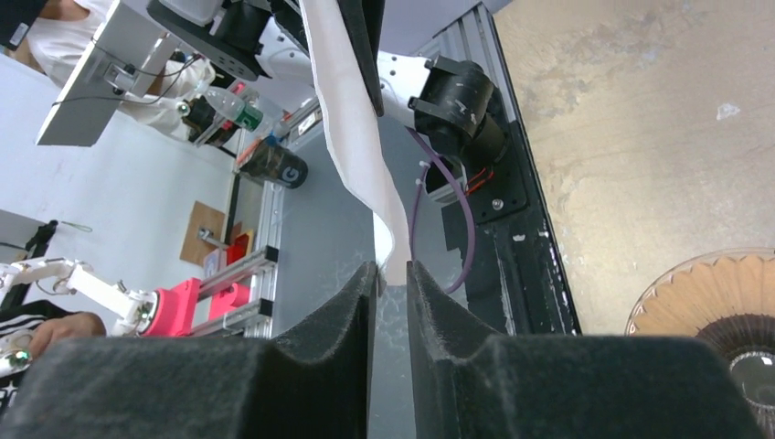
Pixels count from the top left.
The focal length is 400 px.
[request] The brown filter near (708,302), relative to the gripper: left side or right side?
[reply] Right
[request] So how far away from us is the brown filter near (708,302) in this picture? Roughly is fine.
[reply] Around 8 inches
